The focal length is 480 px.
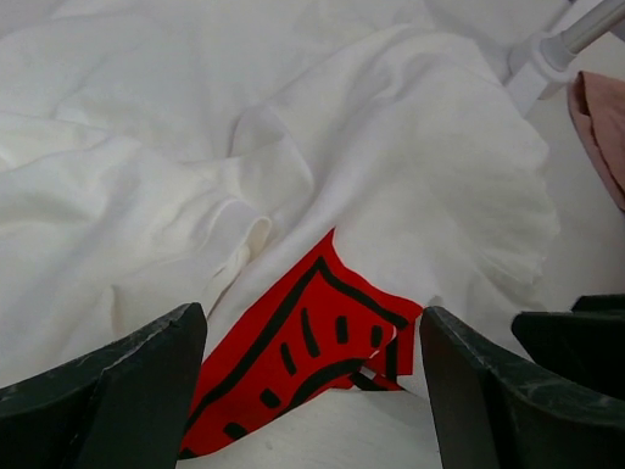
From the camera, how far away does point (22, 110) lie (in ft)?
0.896

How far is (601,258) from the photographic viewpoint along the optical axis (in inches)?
15.95

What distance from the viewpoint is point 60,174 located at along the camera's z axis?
0.872ft

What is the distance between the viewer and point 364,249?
0.874 ft

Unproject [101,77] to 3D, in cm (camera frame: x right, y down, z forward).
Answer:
(-12.8, -9.5, 29.9)

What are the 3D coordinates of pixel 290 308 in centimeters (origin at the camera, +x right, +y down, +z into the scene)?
(-1.1, 3.6, 23.3)

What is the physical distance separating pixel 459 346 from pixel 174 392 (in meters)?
0.072

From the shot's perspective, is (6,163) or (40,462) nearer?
(40,462)

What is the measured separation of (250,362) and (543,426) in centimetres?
17.0

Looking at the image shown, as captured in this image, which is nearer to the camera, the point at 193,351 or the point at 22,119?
the point at 193,351

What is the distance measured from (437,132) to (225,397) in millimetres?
216

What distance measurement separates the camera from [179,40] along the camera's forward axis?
330 mm

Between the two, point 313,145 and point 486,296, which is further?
point 313,145

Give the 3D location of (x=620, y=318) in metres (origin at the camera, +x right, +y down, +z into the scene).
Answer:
(0.129, 0.035, 0.193)

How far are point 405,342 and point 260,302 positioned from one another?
0.085 metres

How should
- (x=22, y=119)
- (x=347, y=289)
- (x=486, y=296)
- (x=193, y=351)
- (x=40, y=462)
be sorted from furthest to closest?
(x=486, y=296)
(x=22, y=119)
(x=347, y=289)
(x=193, y=351)
(x=40, y=462)

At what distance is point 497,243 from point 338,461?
0.569ft

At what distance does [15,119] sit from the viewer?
267 millimetres

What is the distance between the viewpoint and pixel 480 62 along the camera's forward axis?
1.128 ft

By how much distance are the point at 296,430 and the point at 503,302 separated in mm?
157

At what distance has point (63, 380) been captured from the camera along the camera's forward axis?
8.7 centimetres

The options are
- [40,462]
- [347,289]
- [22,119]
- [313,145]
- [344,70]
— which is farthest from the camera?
[344,70]

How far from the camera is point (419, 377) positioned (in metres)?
0.264
